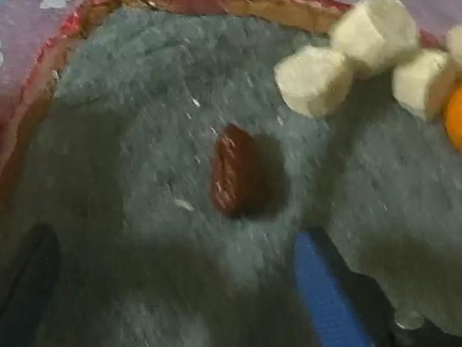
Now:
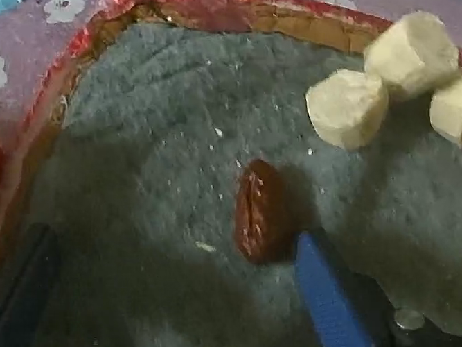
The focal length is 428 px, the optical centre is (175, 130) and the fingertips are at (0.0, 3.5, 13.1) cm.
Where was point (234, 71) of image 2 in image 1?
[210, 48]
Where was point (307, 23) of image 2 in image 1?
[278, 7]
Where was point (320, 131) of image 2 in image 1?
[288, 101]
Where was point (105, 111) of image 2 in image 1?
[93, 83]
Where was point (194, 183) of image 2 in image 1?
[174, 147]
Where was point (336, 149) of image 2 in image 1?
[304, 118]
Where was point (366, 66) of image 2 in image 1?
[331, 44]
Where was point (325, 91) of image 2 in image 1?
[292, 65]
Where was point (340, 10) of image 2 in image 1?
out of view
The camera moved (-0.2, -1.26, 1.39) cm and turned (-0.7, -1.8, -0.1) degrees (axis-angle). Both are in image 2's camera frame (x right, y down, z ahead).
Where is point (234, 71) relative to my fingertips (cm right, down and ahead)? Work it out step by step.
In image 1: (210, 48)
Lens distortion: small
Corrected for the turn = (210, 48) rotated by (0.7, 1.8, 0.1) degrees = (224, 42)
Parallax in y = 42 − 71 = -29 px
Pixels from centre = 42 − 130 = -88 px
Depth = (focal length × move down − pixels from centre × move ahead) / parallax = (428 × (-1.26) − (-88) × 1.39) / (-29) = (-539.28 − (-122.32)) / (-29) = -416.96 / (-29) = 14.4 cm
Right of the camera = (x − centre x) × depth / focal length = (234 − 175) × 14.4 / 428 = 2.0 cm
Down from the camera = (y − centre y) × depth / focal length = (71 − 130) × 14.4 / 428 = -2.0 cm
From the fingertips = (right, down, depth) − fingertips = (2.0, -2.0, 14.4) − (0.0, 3.5, 13.1) = (2.0, -5.5, 1.3) cm
Between the fingers? no
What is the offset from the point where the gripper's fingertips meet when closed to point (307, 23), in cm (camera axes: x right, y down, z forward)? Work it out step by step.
In image 1: (278, 7)
Lens distortion: significant, but it mostly cancels in the depth
Corrected for the turn = (278, 7) rotated by (0.7, 1.8, 0.1) degrees = (293, 0)
Parallax in y = 0 − 23 = -23 px
Pixels from centre = 0 − 130 = -130 px
Depth = (focal length × move down − pixels from centre × move ahead) / parallax = (428 × (-1.26) − (-130) × 1.39) / (-23) = (-539.28 − (-180.7)) / (-23) = -358.58 / (-23) = 15.6 cm
Right of the camera ≈ 5.1 cm
Down from the camera ≈ -4.1 cm
From the fingertips = (right, down, depth) − fingertips = (5.1, -4.1, 15.6) − (0.0, 3.5, 13.1) = (5.1, -7.6, 2.5) cm
Between the fingers? no
